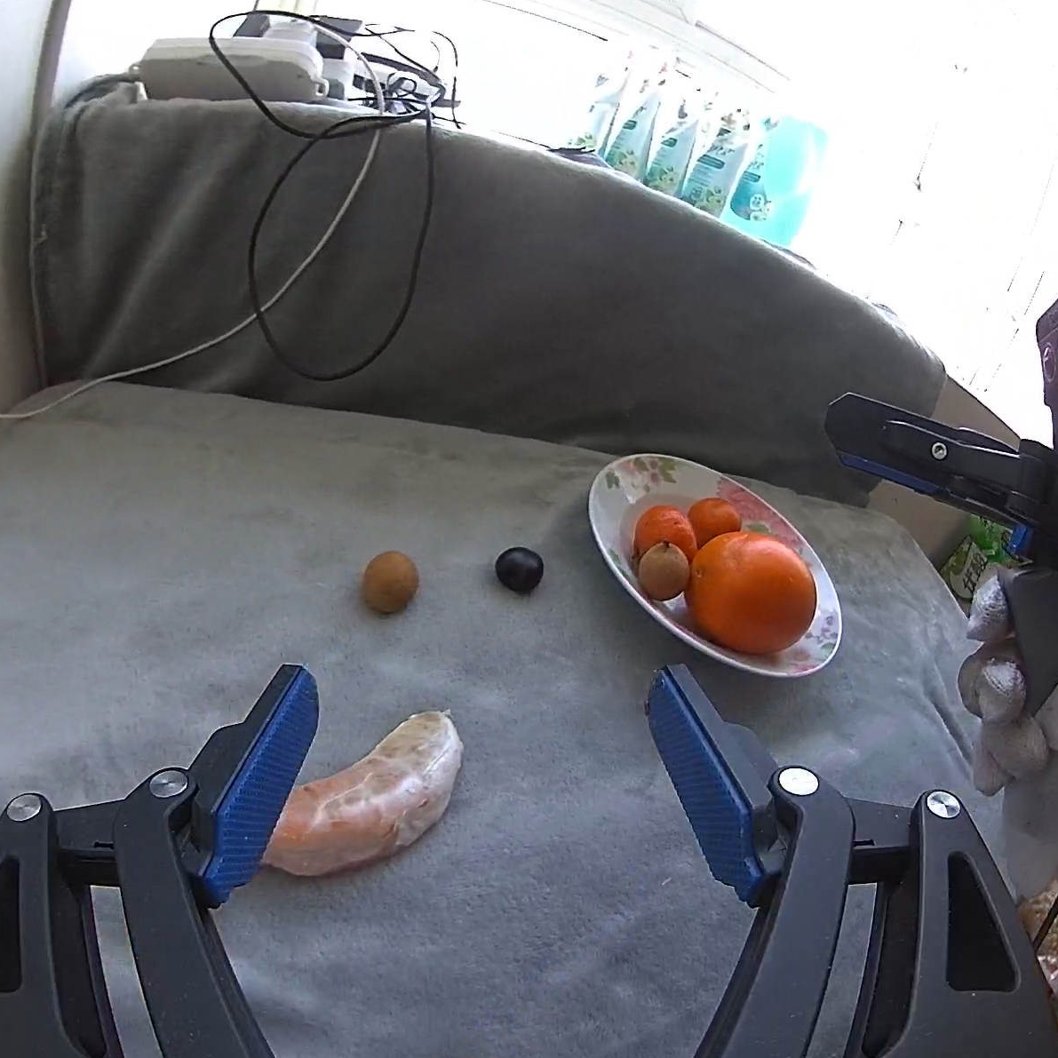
### A scanner reads this picture one horizontal line at a time, beginning with the top line. Which of the loose brown fruit at (390, 582) or the peeled citrus segment does it reach first?
(A) the loose brown fruit
(B) the peeled citrus segment
A

### If the camera faces along -z, as in OpenGL, which would have the larger z coordinate, the loose brown fruit at (390, 582) or the peeled citrus segment?
(A) the peeled citrus segment
(B) the loose brown fruit
A

